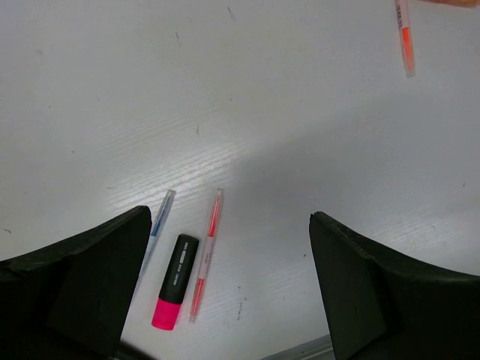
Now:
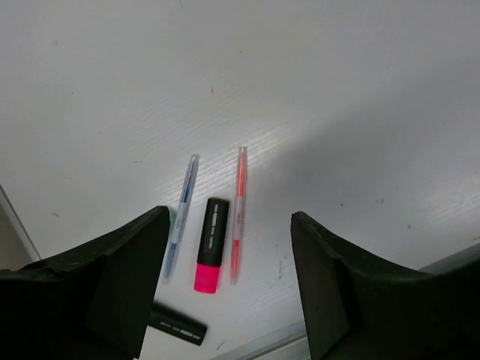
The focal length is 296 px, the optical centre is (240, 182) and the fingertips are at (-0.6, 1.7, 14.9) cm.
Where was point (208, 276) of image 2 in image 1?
[168, 312]
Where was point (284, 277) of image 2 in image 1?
[243, 318]
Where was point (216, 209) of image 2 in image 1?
[185, 247]
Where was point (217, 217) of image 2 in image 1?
[186, 255]
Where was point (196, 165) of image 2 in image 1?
[171, 200]
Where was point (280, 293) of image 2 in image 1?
[237, 334]
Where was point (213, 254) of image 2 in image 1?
[176, 291]
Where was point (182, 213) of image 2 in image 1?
[150, 246]
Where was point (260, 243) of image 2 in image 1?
[224, 283]
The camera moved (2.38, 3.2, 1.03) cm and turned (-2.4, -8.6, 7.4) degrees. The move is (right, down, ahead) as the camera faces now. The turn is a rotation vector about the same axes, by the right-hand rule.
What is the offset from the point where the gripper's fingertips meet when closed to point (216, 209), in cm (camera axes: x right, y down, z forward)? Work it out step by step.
Match in image 1: (185, 247)
Lens distortion: small
Without the rotation = (185, 247) rotated by (2.4, 8.6, -7.4) degrees = (238, 237)
Disparity in y = 237 - 209 = 28 px
Pixels from centre = 237 - 182 = 55 px
Depth = (focal length * move down - pixels from centre * move ahead) / disparity = (296 * 3.2 - 55 * 1.03) / 28 = (947.2 - 56.65) / 28 = 890.55 / 28 = 31.8 cm
Right of the camera = (x - centre x) * depth / focal length = (216 - 240) * 31.8 / 296 = -2.6 cm
Down from the camera = (y - centre y) * depth / focal length = (209 - 182) * 31.8 / 296 = 2.9 cm
From the fingertips = (right, down, depth) - fingertips = (-2.6, 2.9, 31.8) - (-0.6, 1.7, 14.9) = (-2.0, 1.2, 16.9) cm
Between the fingers? no
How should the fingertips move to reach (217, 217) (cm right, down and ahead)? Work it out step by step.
Match in image 1: (186, 255)
Lens distortion: small
Without the rotation = (186, 255) rotated by (2.4, 8.6, -7.4) degrees = (240, 244)
Disparity in y = 244 - 217 = 27 px
Pixels from centre = 244 - 182 = 62 px
Depth = (focal length * move down - pixels from centre * move ahead) / disparity = (296 * 3.2 - 62 * 1.03) / 27 = (947.2 - 63.86) / 27 = 883.34 / 27 = 32.7 cm
Right of the camera = (x - centre x) * depth / focal length = (217 - 240) * 32.7 / 296 = -2.5 cm
Down from the camera = (y - centre y) * depth / focal length = (217 - 182) * 32.7 / 296 = 3.9 cm
From the fingertips = (right, down, depth) - fingertips = (-2.5, 3.9, 32.7) - (-0.6, 1.7, 14.9) = (-1.9, 2.2, 17.8) cm
Between the fingers? no
